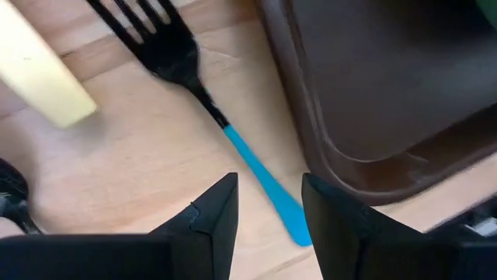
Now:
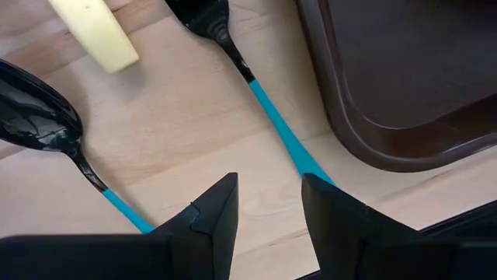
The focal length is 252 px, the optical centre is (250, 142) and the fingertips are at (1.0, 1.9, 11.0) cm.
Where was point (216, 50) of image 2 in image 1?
[185, 95]
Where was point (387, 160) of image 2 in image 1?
[363, 195]
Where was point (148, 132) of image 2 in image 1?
[111, 185]
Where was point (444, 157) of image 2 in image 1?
[414, 188]
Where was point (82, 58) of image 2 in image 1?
[24, 111]
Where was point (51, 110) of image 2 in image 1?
out of view
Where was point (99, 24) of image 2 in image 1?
[45, 75]
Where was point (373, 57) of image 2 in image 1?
[347, 95]
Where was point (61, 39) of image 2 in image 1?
out of view
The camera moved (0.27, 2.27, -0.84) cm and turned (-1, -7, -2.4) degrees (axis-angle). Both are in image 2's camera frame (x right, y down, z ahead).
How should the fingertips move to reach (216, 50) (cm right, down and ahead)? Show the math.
In image 1: (185, 95)
Lens distortion: small
Without the rotation = (185, 95) rotated by (1, 7, 2.4) degrees = (219, 90)
Disparity in y = 90 − 50 = 40 px
Pixels from centre = 90 − 142 = -52 px
Depth = (focal length × move down − pixels from centre × move ahead) / disparity = (252 × 2.27 − (-52) × (-0.84)) / 40 = (572.04 − 43.68) / 40 = 528.36 / 40 = 13.2 cm
Right of the camera = (x − centre x) × depth / focal length = (216 − 250) × 13.2 / 252 = -1.8 cm
Down from the camera = (y − centre y) × depth / focal length = (50 − 142) × 13.2 / 252 = -4.8 cm
From the fingertips = (right, down, depth) − fingertips = (-1.8, -4.8, 13.2) − (1.0, 1.9, 11.0) = (-2.8, -6.7, 2.2) cm
Between the fingers? no
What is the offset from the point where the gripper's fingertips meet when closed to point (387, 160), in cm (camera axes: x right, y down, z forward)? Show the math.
In image 1: (363, 195)
Lens distortion: small
Without the rotation = (363, 195) rotated by (1, 7, 2.4) degrees = (399, 199)
Disparity in y = 199 − 160 = 39 px
Pixels from centre = 199 − 142 = 57 px
Depth = (focal length × move down − pixels from centre × move ahead) / disparity = (252 × 2.27 − 57 × (-0.84)) / 39 = (572.04 − (-47.88)) / 39 = 619.92 / 39 = 15.9 cm
Right of the camera = (x − centre x) × depth / focal length = (387 − 250) × 15.9 / 252 = 8.6 cm
Down from the camera = (y − centre y) × depth / focal length = (160 − 142) × 15.9 / 252 = 1.1 cm
From the fingertips = (right, down, depth) − fingertips = (8.6, 1.1, 15.9) − (1.0, 1.9, 11.0) = (7.6, -0.8, 4.9) cm
Between the fingers? no
